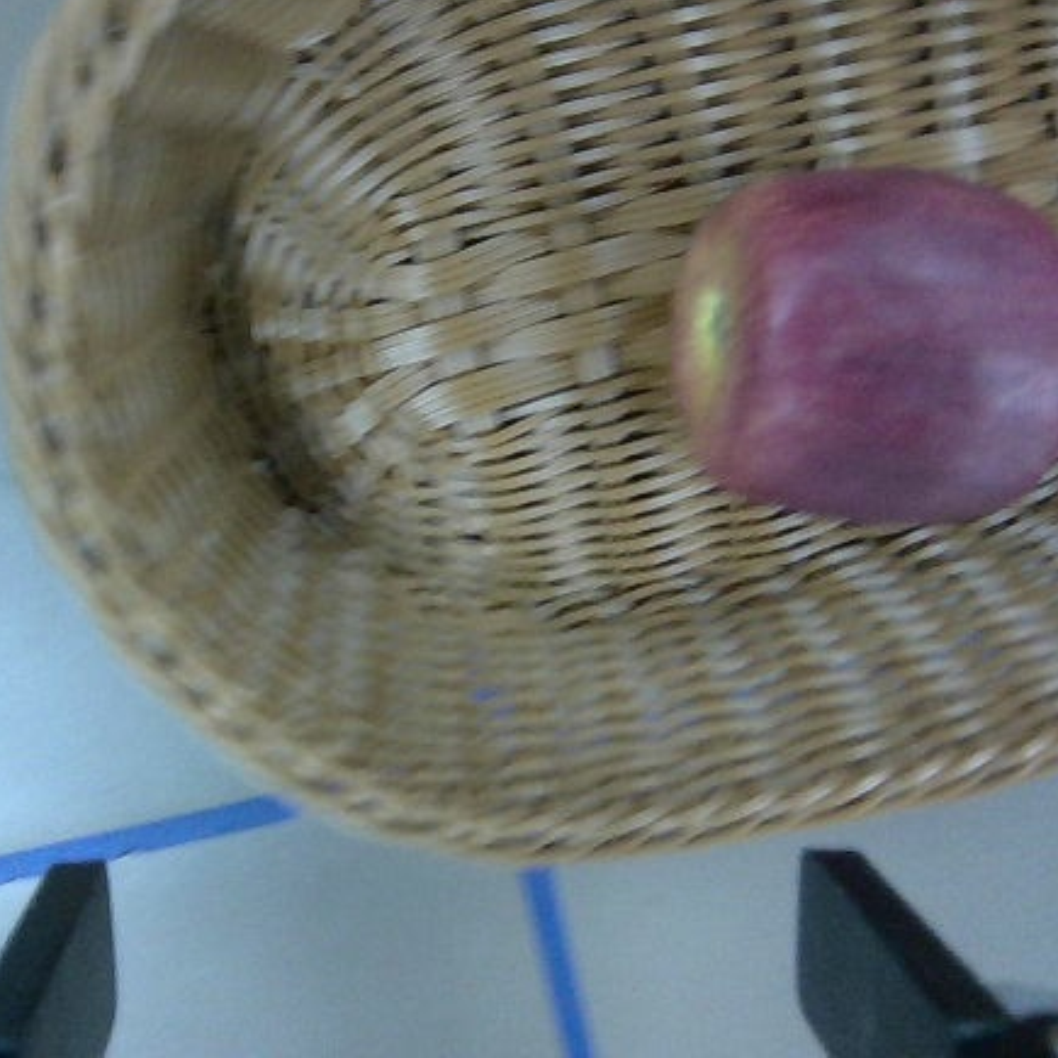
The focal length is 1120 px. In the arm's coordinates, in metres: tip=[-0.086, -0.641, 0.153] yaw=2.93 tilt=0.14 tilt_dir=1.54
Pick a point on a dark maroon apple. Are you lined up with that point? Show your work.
Dark maroon apple: at (876, 322)
Going straight down, the gripper lands at: (398, 576)
Error right in the image ~ 0.087 m
Error up in the image ~ 0.072 m
Image right, in the arm's axes = (cos(yaw), sin(yaw)) = (cos(2.93), sin(2.93)) = (-0.978, 0.210)
Image up, in the arm's axes = (-sin(yaw), cos(yaw)) = (-0.210, -0.978)
Move = error right * image right + error up * image up = 0.087 * (-0.978, 0.210) + 0.072 * (-0.210, -0.978) = (-0.100, -0.052) m
Target = tip + move = (-0.086, -0.641) + (-0.100, -0.052) = (-0.186, -0.693) m
Distance to move = sqrt((-0.100)**2 + (-0.052)**2) = 0.113 m
Lined up (within 0.02 m)? 0.113 >= 0.02, so no
